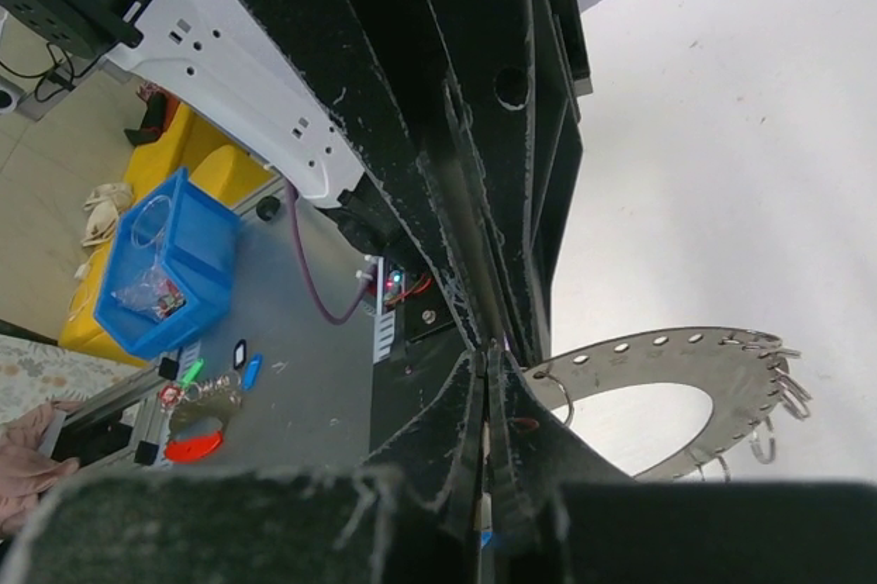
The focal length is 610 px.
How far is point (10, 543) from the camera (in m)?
0.904
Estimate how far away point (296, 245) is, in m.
0.811
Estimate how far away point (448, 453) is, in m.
0.083
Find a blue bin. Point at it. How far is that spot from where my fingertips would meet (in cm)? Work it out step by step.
Where the fingertips would meet: pixel (488, 362), depth ≈ 14.9 cm
Blue bin: pixel (179, 228), depth ≈ 83.9 cm
Forward = object depth - fingertip depth = 83.9 - 14.9 = 69.0 cm
Right of the fingertips ≈ -43.5 cm
Down from the fingertips ≈ -10.3 cm
Total distance = √(forward² + right² + down²) = √(69.0² + (-43.5)² + (-10.3)²) = 82.2 cm
